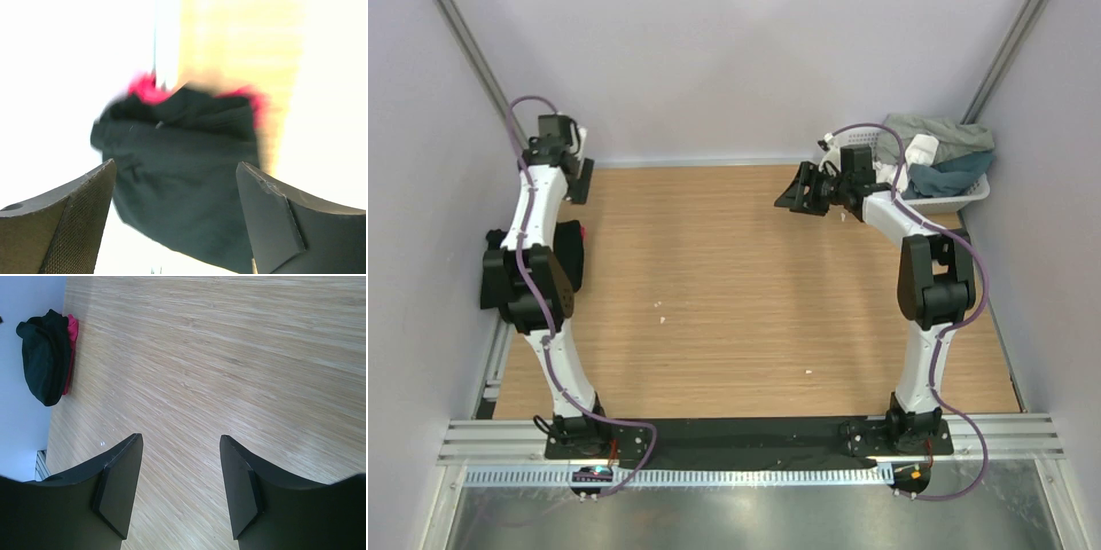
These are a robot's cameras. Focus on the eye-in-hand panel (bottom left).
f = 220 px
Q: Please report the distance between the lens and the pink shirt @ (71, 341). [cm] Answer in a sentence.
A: Looking through the camera, the pink shirt @ (71, 341) is about 54.0 cm away.
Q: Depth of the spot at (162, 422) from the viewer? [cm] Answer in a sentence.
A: The spot at (162, 422) sits 34.2 cm from the camera.
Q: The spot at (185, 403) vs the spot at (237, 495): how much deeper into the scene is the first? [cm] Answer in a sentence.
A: Measured from the camera, the spot at (185, 403) sits behind the spot at (237, 495) by 20.7 cm.
